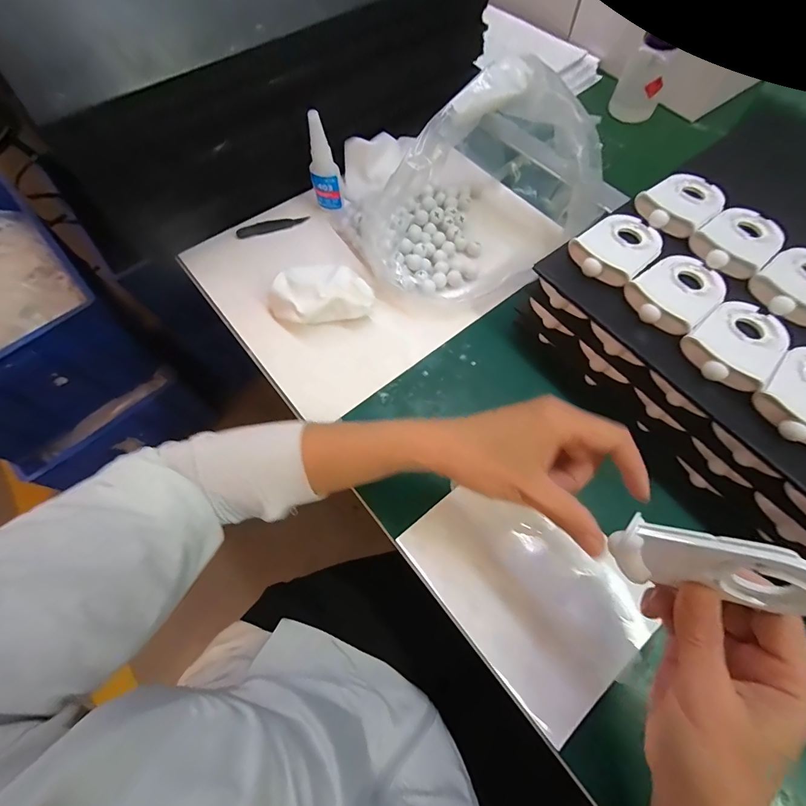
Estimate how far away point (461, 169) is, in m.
0.33
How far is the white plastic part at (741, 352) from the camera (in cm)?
29.8
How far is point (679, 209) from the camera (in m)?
0.35
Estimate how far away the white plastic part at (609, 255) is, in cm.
34.1
